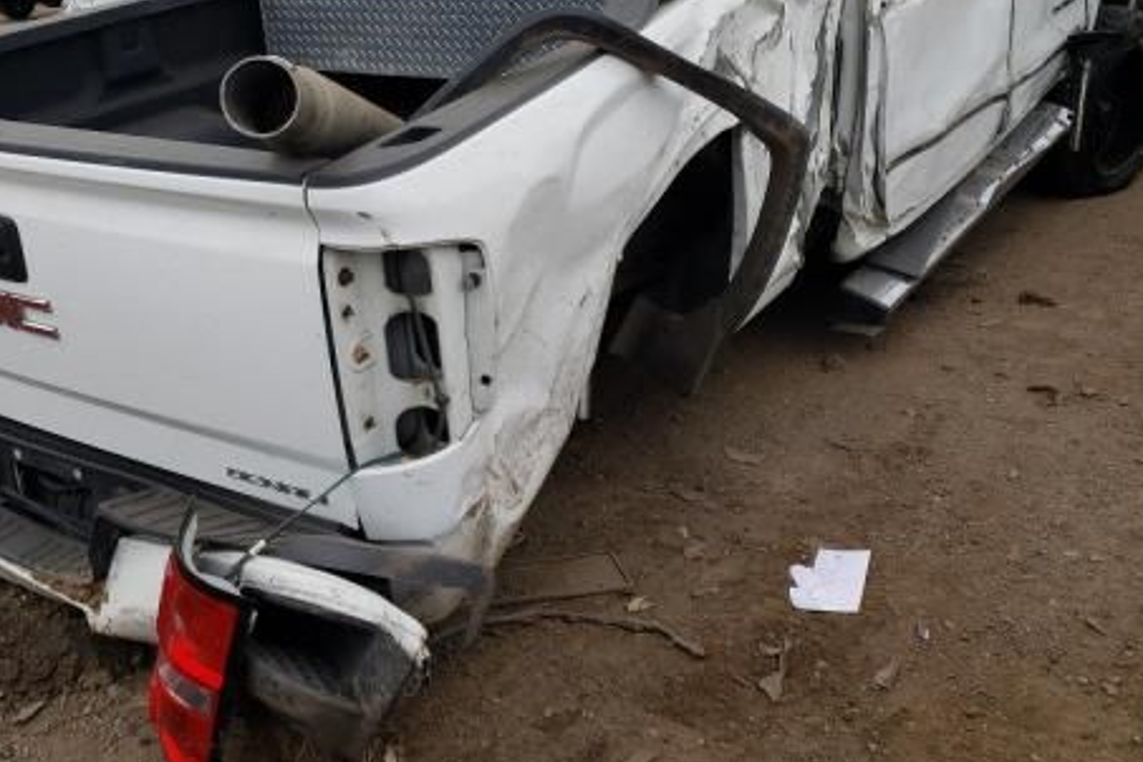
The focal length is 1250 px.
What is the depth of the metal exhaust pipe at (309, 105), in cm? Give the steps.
Edges: (227, 70), (382, 136)
Physical size: about 29.2 cm
Apparent size = sqrt((382 - 227)^2 + (136 - 70)^2) = 168 px
Depth = focal length * physical size / apparent size = 1250 * 29.2 / 168 = 217.3 cm
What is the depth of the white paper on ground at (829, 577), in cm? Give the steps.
Edges: (788, 576), (867, 576)
Physical size: about 19.5 cm
Apparent size = 867 - 788 = 79 px
Depth = focal length * physical size / apparent size = 1250 * 19.5 / 79 = 308.5 cm
